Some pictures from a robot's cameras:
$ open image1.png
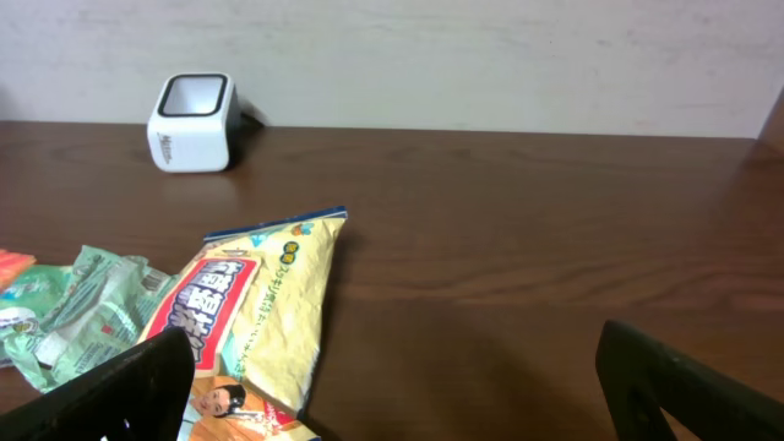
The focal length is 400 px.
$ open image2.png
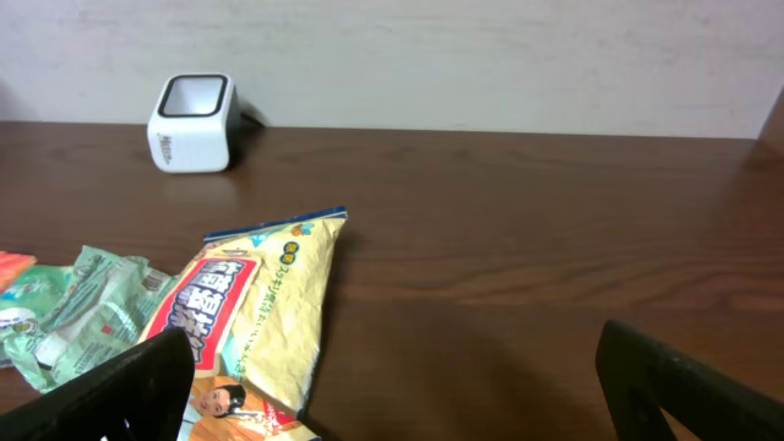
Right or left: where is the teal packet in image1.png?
left
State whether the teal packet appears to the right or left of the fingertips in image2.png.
left
